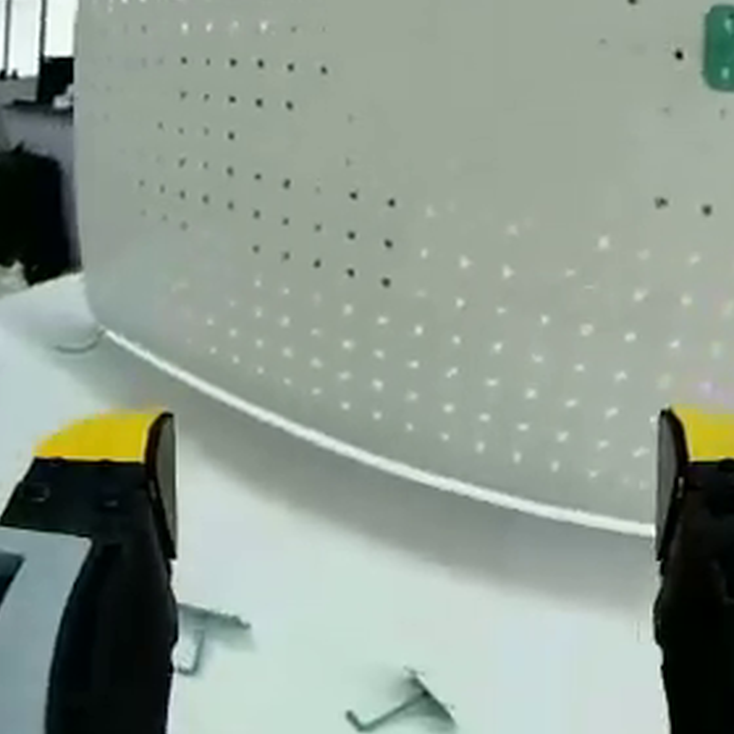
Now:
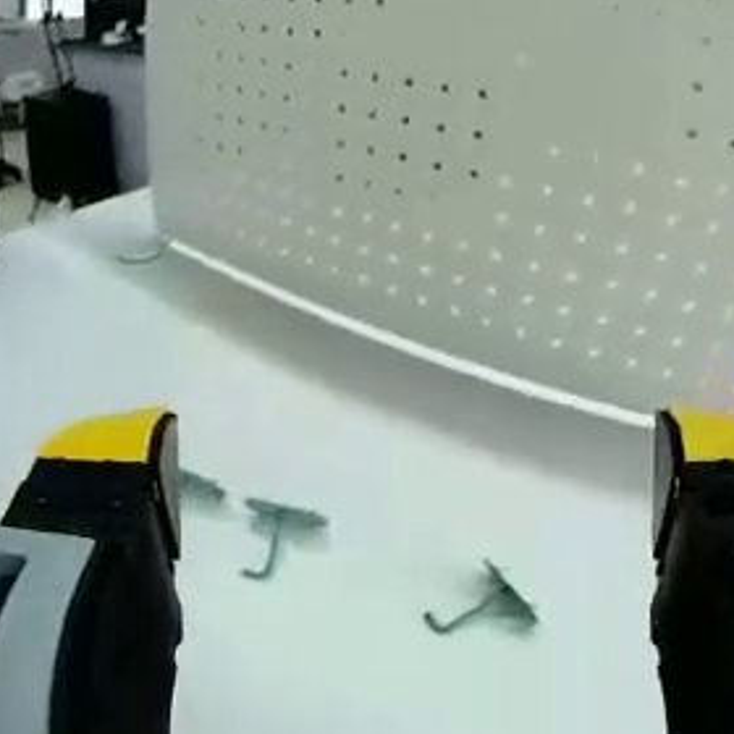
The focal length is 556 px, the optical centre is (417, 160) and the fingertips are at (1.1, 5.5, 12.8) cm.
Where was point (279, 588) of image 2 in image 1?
[207, 684]
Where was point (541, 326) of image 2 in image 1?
[505, 410]
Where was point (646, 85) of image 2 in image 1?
[576, 172]
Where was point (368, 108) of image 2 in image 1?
[311, 193]
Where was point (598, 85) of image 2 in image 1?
[531, 172]
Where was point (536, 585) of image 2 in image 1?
[453, 689]
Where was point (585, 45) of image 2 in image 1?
[515, 134]
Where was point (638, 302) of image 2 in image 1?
[590, 382]
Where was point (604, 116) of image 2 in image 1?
[539, 202]
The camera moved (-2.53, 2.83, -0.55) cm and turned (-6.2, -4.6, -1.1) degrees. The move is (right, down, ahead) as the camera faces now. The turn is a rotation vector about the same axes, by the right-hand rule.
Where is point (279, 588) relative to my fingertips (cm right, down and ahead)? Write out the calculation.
Same point in image 1: (207, 684)
Lens distortion: too large to triangulate
Depth ≈ 20.0 cm
Right of the camera ≈ -6.6 cm
Down from the camera ≈ 20.4 cm
Offset = (right, down, depth) − fingertips = (-6.6, 20.4, 20.0) − (1.1, 5.5, 12.8) = (-7.7, 14.9, 7.2) cm
Between the fingers? no
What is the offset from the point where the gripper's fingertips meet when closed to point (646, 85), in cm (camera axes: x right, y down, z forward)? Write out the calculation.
Same point in image 1: (576, 172)
Lens distortion: too large to triangulate
Depth ≈ 28.8 cm
Right of the camera ≈ 12.7 cm
Down from the camera ≈ -4.2 cm
Offset = (right, down, depth) − fingertips = (12.7, -4.2, 28.8) − (1.1, 5.5, 12.8) = (11.6, -9.7, 16.0) cm
Between the fingers? no
